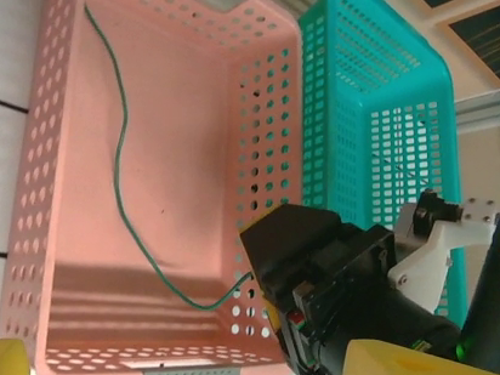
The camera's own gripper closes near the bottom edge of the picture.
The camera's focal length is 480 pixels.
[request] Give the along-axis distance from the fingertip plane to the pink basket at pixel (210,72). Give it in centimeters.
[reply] About 38.6 centimeters, forward only.
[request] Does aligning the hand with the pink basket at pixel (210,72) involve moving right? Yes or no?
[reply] yes
